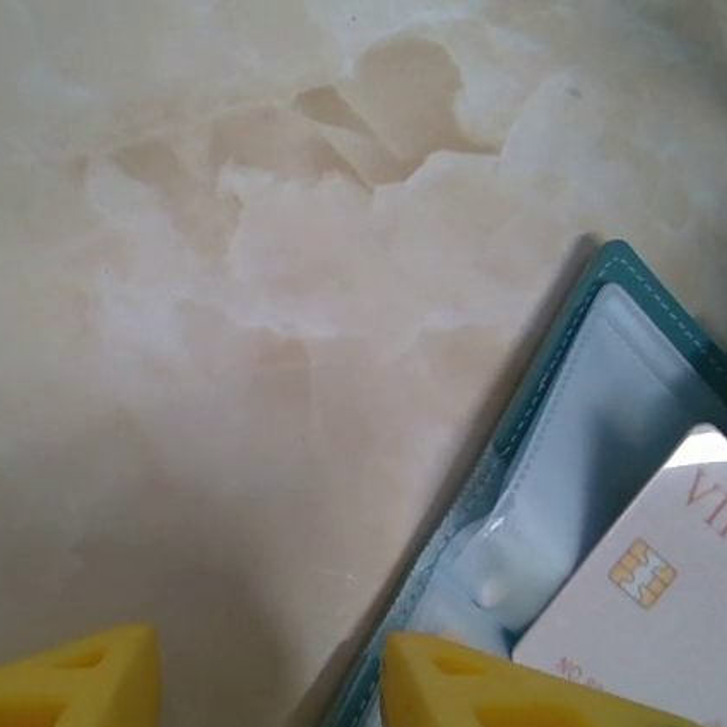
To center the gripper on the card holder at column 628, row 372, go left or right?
Right, no doubt.
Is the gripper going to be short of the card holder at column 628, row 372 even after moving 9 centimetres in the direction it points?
No.
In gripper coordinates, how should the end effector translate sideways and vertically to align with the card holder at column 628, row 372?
It's 7.3 centimetres to the right and 2.0 centimetres up in the gripper's frame.
